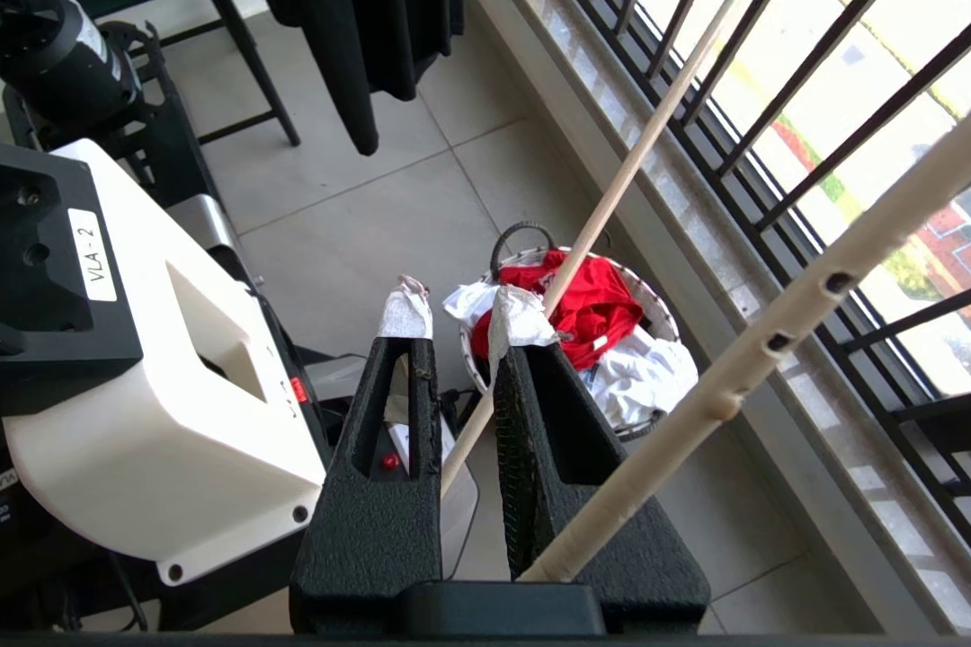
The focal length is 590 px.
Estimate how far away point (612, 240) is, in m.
1.400
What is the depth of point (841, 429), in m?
0.976
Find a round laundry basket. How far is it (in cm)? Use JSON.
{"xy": [663, 324], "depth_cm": 99.9}
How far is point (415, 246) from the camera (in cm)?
145.0
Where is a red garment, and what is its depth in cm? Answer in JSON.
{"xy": [599, 311], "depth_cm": 99.8}
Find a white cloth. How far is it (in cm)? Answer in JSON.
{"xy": [470, 299], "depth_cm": 103.2}
